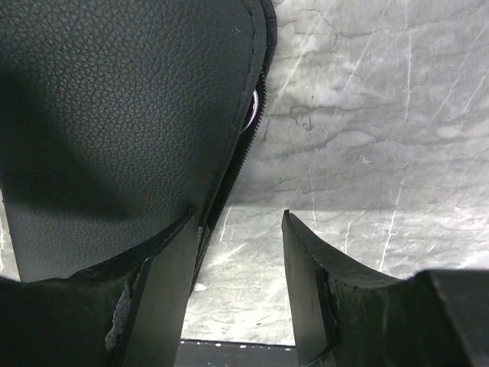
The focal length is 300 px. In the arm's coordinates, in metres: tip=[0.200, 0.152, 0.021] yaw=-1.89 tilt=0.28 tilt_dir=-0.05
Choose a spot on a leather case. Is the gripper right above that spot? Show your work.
Leather case: pixel (130, 97)
Going straight down, the gripper lands at: (242, 201)
Error right in the picture ≈ -0.040 m
Error up in the picture ≈ 0.061 m
Picture right, in the arm's axes = (cos(yaw), sin(yaw)) = (cos(-1.89), sin(-1.89)) = (-0.314, -0.949)
Picture up, in the arm's axes = (-sin(yaw), cos(yaw)) = (0.949, -0.314)
Move = error right * picture right + error up * picture up = -0.040 * (-0.314, -0.949) + 0.061 * (0.949, -0.314) = (0.070, 0.019) m
Target = tip + move = (0.200, 0.152) + (0.070, 0.019) = (0.270, 0.171) m
Distance to move = sqrt(0.070^2 + 0.019^2) = 0.073 m
Lined up (within 0.02 m)? 0.073 >= 0.02, so no
